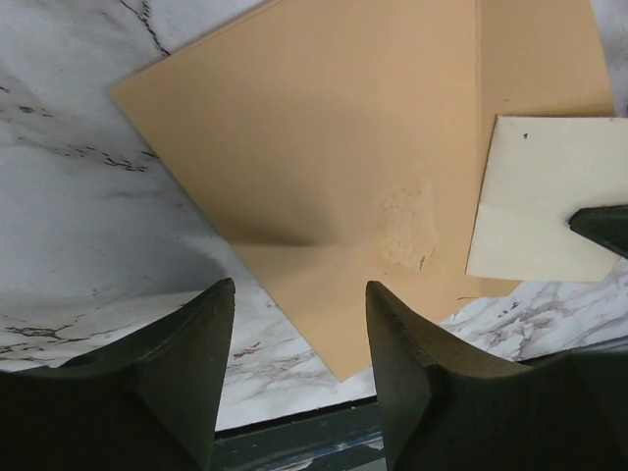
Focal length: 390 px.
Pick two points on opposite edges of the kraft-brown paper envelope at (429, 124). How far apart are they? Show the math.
Actual size ≈ 16.7 cm
Opposite edges: (224, 237), (597, 34)
Size in the image = sqrt((597 - 224)^2 + (237 - 34)^2) = 425 px
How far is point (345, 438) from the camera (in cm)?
33.2
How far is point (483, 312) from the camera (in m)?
0.286
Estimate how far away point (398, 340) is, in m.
0.090
